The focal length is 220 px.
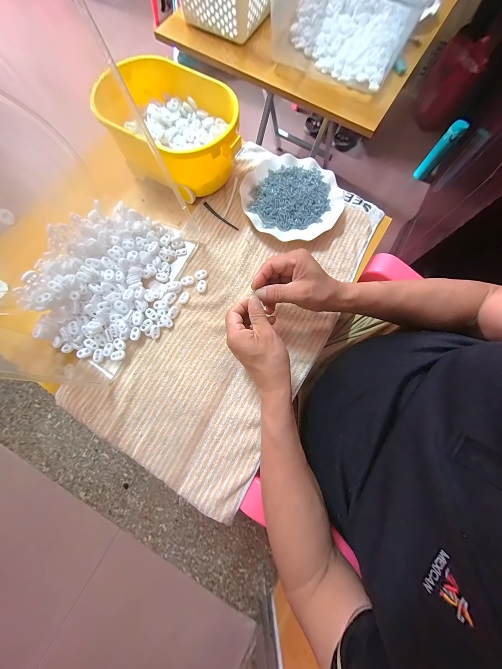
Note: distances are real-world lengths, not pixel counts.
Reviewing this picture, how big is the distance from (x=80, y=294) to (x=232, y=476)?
360 millimetres

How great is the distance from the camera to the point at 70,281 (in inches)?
13.11

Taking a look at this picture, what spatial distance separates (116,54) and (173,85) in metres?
2.05

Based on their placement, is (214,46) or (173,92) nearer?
(173,92)

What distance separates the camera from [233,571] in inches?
27.57

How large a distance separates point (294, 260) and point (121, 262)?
0.28m

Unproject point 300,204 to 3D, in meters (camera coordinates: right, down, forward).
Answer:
(0.093, -0.242, 0.411)

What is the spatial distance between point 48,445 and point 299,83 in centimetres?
133.4

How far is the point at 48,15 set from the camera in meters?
1.37

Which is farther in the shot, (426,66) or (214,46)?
(426,66)

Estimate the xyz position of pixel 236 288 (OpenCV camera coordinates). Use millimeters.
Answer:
(-25, -81, 390)

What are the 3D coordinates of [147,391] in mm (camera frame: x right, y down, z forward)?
(-164, 90, 348)

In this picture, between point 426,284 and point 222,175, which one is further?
point 222,175

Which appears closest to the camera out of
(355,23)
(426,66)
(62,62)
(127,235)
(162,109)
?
(127,235)

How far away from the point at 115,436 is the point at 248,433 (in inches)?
7.79

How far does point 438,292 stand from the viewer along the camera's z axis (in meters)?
0.31

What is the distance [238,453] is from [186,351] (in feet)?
0.58

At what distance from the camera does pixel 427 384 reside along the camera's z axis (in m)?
0.25

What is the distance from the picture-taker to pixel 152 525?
727mm

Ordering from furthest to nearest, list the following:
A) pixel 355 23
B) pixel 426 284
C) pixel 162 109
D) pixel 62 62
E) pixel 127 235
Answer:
pixel 62 62 > pixel 355 23 > pixel 162 109 > pixel 127 235 > pixel 426 284

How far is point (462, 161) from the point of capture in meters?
1.02

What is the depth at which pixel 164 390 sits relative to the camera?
0.35 metres

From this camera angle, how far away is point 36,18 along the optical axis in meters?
1.37
